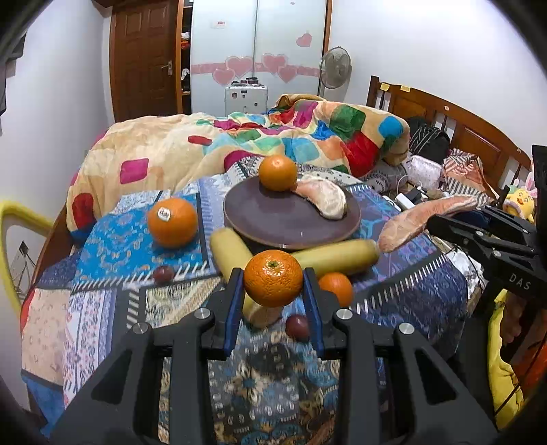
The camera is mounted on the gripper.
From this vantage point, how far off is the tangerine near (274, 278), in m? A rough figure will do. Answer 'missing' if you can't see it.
0.10 m
